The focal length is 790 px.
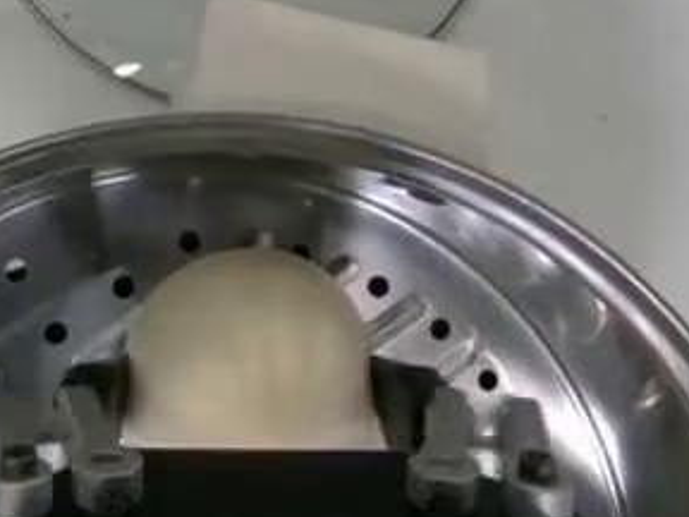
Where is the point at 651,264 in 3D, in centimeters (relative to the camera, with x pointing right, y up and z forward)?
(16.2, -0.2, 45.4)

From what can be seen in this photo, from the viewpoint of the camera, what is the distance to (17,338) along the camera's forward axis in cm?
24.6

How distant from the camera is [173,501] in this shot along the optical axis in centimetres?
15.1

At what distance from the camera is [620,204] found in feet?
1.469

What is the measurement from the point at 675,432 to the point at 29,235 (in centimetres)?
20.2

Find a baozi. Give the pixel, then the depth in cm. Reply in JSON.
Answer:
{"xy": [247, 350], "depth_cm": 21.8}

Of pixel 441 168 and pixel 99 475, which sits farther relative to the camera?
pixel 441 168

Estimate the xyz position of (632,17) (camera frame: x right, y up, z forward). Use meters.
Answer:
(0.155, 0.132, 0.449)

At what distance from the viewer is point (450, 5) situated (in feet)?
1.365

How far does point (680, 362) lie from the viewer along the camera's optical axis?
0.244 metres

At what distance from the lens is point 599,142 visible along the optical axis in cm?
44.4

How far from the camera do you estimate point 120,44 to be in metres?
0.370

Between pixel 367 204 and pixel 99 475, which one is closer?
pixel 99 475

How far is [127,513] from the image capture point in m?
0.147

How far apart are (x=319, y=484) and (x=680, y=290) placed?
352 millimetres

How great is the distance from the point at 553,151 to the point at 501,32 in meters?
0.070

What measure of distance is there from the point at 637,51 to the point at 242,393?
0.335 metres

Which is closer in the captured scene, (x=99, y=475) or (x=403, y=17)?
(x=99, y=475)
